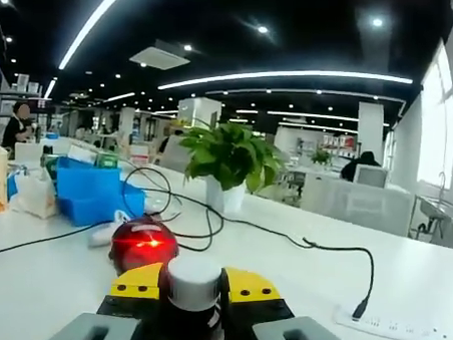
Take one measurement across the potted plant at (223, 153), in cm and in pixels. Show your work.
Physical size: about 25.9 cm
Opposite edges: (202, 127), (253, 190)
Size in pixels = sqrt((253 - 202)^2 + (190 - 127)^2) = 81 px
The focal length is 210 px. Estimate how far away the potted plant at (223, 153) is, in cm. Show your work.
Depth = focal length * physical size / size in pixels = 210 * 25.9 / 81 = 67.1 cm
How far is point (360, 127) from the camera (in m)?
3.863
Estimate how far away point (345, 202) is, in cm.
81.1
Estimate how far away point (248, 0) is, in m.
2.019
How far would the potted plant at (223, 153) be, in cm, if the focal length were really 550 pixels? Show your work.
Depth = focal length * physical size / size in pixels = 550 * 25.9 / 81 = 175.9 cm
